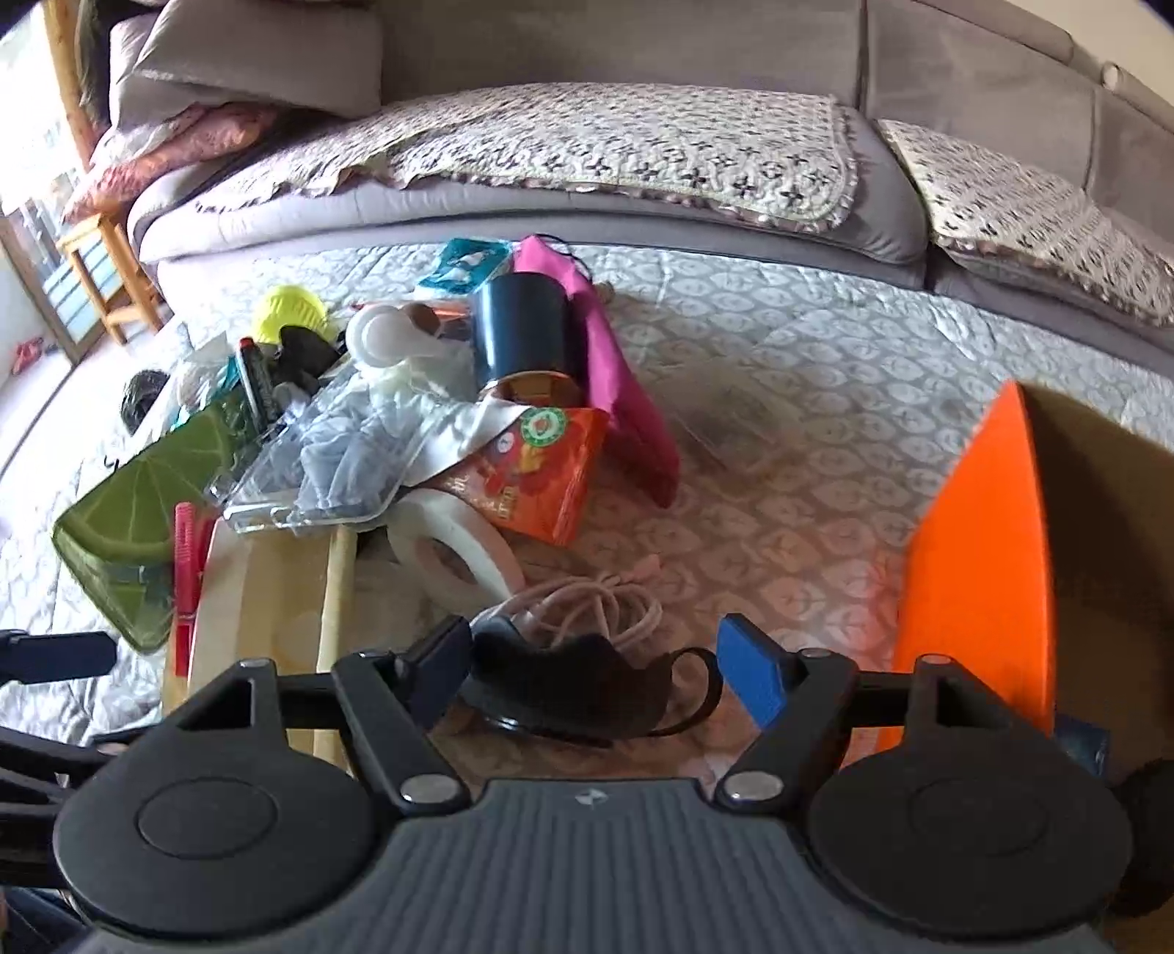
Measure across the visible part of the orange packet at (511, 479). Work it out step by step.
Actual size ≈ 4.3 cm
Edge pixels: (497, 527), (534, 407)
Size in the image = √((534 − 497)² + (527 − 407)²) = 126 px
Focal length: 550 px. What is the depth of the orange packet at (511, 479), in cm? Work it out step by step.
Distance from the camera = focal length × actual size ÷ size in the image = 550 × 4.3 ÷ 126 = 18.8 cm
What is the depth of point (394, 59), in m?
1.047
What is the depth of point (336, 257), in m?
0.417
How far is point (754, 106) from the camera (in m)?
0.822
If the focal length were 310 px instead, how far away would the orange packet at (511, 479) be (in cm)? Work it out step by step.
Distance from the camera = focal length × actual size ÷ size in the image = 310 × 4.3 ÷ 126 = 10.6 cm
